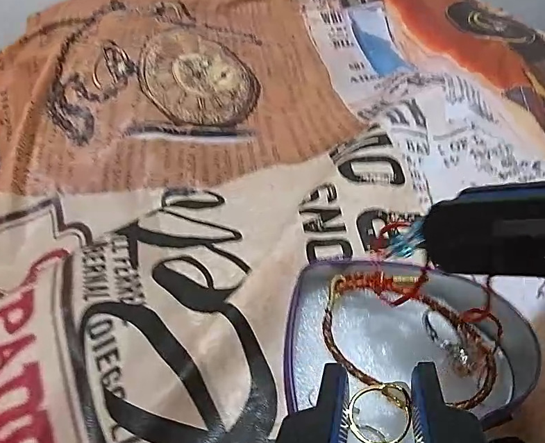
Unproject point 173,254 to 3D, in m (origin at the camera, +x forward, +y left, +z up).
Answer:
(0.233, 0.056, -0.017)

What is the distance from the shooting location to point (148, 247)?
23.8cm

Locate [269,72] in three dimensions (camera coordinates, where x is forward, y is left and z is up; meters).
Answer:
(0.463, 0.009, 0.167)

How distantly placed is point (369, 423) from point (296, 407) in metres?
0.026

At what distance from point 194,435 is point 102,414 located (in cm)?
4.0

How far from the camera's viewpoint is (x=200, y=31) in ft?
1.512

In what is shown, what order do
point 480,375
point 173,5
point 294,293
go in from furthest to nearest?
point 173,5
point 294,293
point 480,375

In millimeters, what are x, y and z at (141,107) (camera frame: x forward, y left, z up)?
(369, 123, 103)

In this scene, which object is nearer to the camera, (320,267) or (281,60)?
(320,267)

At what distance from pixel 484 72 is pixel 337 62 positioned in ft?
0.603

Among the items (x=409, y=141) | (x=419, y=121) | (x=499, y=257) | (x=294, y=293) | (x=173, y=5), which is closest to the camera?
(x=499, y=257)

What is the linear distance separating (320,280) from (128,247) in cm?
12.4

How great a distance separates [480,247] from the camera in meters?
0.088

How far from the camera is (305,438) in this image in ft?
0.275

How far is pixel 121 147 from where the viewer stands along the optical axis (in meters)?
0.353

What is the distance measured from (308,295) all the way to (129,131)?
0.266 meters

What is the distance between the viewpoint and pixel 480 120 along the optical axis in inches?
11.88

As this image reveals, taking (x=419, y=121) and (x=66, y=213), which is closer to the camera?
(x=419, y=121)

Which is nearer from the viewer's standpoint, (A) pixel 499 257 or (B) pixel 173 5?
(A) pixel 499 257

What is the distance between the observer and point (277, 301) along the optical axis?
0.610 ft

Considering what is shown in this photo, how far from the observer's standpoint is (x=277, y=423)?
0.516 feet

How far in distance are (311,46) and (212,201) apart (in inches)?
12.97

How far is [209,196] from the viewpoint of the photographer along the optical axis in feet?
0.982
